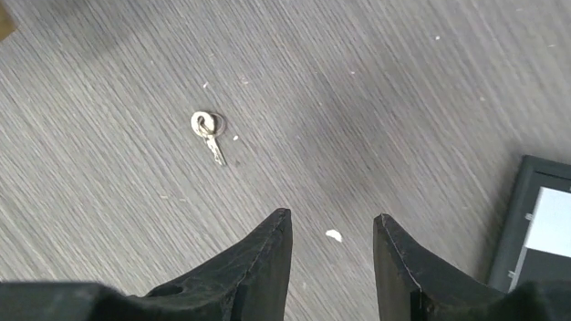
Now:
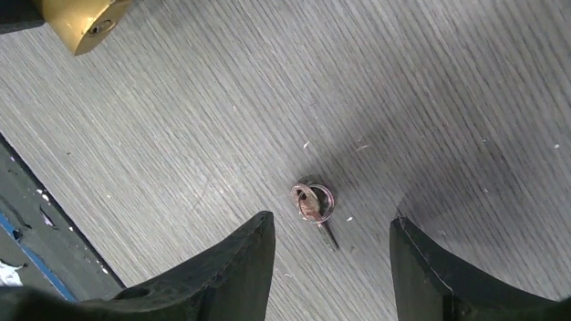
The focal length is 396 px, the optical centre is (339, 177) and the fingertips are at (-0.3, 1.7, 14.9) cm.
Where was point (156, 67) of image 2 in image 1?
[86, 34]
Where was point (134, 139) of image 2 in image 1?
[47, 94]
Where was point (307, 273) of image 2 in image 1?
[200, 193]
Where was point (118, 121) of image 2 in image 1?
[32, 79]
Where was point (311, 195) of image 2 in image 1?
[208, 118]
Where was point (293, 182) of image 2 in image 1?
[193, 114]
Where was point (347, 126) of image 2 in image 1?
[235, 69]
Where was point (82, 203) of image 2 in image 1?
out of view
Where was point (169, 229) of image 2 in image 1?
[66, 179]
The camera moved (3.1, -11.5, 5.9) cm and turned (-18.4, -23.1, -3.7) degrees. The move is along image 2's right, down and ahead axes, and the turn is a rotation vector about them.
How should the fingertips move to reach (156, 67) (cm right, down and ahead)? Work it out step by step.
Match in image 1: (86, 34)
Lens distortion: small
Corrected for the turn = (86, 34) rotated by (18.4, 23.1, 3.7) degrees = (263, -108)
Parallax in y = -108 - 67 = -175 px
Pixels from centre = -108 - 177 = -285 px
Depth = (focal length * move down - pixels from centre * move ahead) / parallax = (396 * (-11.5) - (-285) * 5.9) / (-175) = (-4554 - (-1681.5)) / (-175) = -2872.5 / (-175) = 16.4 cm
Right of the camera = (x - centre x) * depth / focal length = (156 - 339) * 16.4 / 396 = -7.6 cm
Down from the camera = (y - centre y) * depth / focal length = (67 - 177) * 16.4 / 396 = -4.6 cm
From the fingertips = (right, down, depth) - fingertips = (-7.6, -4.6, 16.4) - (-0.3, 1.7, 14.9) = (-7.3, -6.3, 1.5) cm
Between the fingers? no
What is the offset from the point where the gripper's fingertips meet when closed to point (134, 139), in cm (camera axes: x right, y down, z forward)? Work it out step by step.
Match in image 1: (47, 94)
Lens distortion: small
Corrected for the turn = (47, 94) rotated by (18.4, 23.1, 3.7) degrees = (236, -38)
Parallax in y = -38 - 139 = -177 px
Pixels from centre = -38 - 177 = -215 px
Depth = (focal length * move down - pixels from centre * move ahead) / parallax = (396 * (-11.5) - (-215) * 5.9) / (-177) = (-4554 - (-1268.5)) / (-177) = -3285.5 / (-177) = 18.6 cm
Right of the camera = (x - centre x) * depth / focal length = (134 - 339) * 18.6 / 396 = -9.6 cm
Down from the camera = (y - centre y) * depth / focal length = (139 - 177) * 18.6 / 396 = -1.8 cm
From the fingertips = (right, down, depth) - fingertips = (-9.6, -1.8, 18.6) - (-0.3, 1.7, 14.9) = (-9.3, -3.5, 3.7) cm
Between the fingers? no
